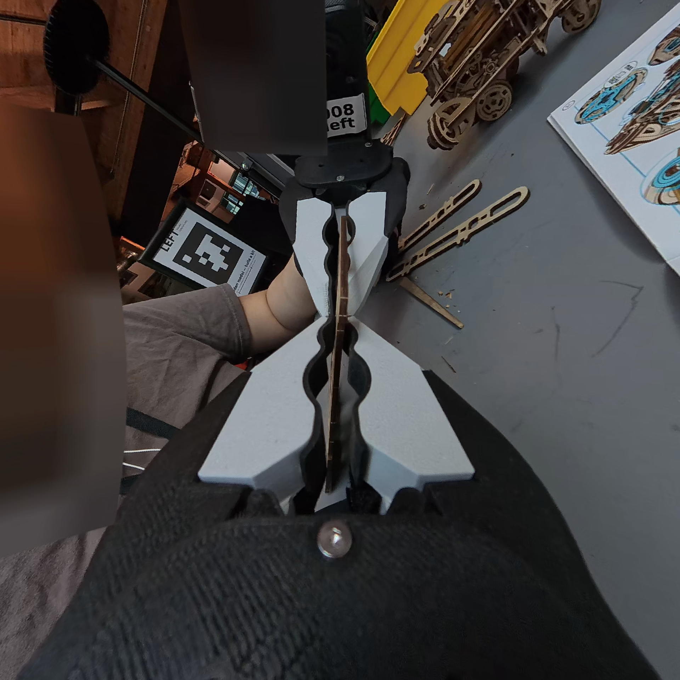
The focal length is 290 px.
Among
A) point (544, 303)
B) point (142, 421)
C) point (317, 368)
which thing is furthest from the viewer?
point (142, 421)

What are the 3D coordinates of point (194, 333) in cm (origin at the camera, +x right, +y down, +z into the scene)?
(-20.7, -0.9, 40.8)

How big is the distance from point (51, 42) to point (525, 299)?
6.796 ft

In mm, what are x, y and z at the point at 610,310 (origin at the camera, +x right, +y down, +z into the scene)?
(107, -12, 113)

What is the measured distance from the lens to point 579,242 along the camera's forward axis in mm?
136

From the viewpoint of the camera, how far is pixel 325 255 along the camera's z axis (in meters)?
0.176

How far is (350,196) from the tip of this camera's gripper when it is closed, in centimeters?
11.0

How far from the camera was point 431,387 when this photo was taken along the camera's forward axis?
0.291 feet

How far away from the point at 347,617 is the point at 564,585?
0.037 meters

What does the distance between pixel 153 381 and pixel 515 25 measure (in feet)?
1.515

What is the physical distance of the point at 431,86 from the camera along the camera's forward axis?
249mm

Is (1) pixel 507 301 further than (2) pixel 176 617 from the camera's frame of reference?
Yes

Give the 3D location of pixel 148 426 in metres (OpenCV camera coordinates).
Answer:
(-0.204, 0.092, 0.305)

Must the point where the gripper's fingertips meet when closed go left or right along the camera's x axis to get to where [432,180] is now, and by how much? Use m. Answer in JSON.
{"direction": "right", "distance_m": 0.100}

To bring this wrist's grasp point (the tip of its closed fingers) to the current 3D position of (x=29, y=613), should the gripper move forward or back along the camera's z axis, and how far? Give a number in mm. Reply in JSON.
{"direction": "forward", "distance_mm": 42}

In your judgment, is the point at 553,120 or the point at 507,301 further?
the point at 553,120

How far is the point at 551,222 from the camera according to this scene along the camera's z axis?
6.09 inches

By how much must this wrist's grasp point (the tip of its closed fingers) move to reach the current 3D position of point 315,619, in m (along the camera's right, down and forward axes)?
(-0.002, 0.054, -0.112)

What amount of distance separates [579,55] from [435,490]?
30.3 cm

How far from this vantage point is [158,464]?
0.067 m

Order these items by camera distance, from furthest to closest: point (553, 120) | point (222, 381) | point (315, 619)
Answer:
point (222, 381) > point (553, 120) > point (315, 619)

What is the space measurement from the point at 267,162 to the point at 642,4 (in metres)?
0.734

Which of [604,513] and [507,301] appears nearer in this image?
[604,513]

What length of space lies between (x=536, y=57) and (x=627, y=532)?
346mm

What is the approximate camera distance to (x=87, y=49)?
4.401ft

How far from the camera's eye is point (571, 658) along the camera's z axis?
38mm

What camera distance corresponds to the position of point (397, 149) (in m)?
0.466
